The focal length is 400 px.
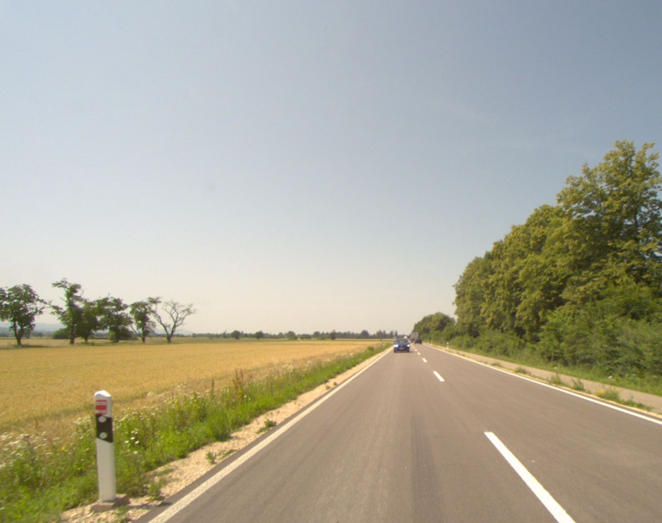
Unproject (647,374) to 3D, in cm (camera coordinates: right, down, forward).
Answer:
(1216, 412, 1311)

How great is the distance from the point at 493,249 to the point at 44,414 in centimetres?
4333

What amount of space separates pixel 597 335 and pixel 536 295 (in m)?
11.0

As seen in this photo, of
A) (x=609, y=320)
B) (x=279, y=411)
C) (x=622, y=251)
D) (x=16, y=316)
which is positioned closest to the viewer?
(x=279, y=411)

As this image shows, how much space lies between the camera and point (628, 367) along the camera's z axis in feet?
46.9

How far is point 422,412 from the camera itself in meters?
8.25

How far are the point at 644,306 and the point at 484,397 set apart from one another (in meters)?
14.7

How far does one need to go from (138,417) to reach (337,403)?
470 cm

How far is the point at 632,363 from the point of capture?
14060mm

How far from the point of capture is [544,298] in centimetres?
2789

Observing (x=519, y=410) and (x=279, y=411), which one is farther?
(x=279, y=411)

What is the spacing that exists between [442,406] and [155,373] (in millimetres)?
16634

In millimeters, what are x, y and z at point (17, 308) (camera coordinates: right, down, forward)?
(-53287, 9227, 81524)

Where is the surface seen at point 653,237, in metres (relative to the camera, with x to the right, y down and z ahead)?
(19.29, -1.67, 21.79)

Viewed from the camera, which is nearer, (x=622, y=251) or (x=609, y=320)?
(x=609, y=320)

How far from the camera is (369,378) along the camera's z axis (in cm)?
1629

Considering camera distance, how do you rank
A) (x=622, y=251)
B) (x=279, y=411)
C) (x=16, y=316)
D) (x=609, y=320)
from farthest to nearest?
(x=16, y=316) → (x=622, y=251) → (x=609, y=320) → (x=279, y=411)

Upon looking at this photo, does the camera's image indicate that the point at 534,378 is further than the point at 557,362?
No

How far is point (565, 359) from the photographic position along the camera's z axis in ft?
68.9

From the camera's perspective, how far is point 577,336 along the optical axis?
63.3 ft

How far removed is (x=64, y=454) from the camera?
595cm

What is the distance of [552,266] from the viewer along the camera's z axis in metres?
29.3

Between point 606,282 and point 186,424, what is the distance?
23928mm
